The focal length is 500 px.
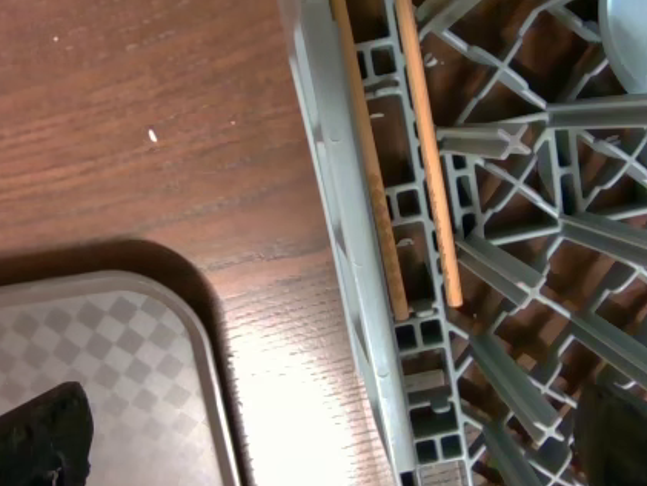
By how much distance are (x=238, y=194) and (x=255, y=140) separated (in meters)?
0.03

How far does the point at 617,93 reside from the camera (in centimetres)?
23.1

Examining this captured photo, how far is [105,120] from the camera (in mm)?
247

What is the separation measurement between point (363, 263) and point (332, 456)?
0.571 feet

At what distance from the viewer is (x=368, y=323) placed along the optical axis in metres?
0.16

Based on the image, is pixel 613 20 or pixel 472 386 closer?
pixel 613 20

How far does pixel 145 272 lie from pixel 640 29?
24.4cm

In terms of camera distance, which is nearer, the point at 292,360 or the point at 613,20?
the point at 613,20

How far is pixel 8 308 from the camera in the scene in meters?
0.26

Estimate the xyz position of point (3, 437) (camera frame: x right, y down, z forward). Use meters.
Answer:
(-0.046, 0.028, 0.071)

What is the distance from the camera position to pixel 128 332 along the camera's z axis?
0.27m

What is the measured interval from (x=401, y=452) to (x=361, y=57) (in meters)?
0.17

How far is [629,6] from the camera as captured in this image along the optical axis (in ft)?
0.59

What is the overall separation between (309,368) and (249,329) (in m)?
0.04

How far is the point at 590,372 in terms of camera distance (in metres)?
0.28

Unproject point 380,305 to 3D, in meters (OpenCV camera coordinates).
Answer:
(0.019, 0.020, 0.163)

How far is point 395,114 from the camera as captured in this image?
241 mm

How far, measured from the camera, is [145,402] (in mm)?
275

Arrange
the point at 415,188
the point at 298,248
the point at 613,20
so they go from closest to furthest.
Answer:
the point at 613,20 → the point at 415,188 → the point at 298,248

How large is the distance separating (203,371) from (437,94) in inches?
7.45

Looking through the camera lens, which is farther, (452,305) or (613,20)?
(452,305)

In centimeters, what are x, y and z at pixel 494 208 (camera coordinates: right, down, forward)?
(8.2, -1.7, 24.0)

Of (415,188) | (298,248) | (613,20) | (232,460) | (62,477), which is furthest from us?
(232,460)
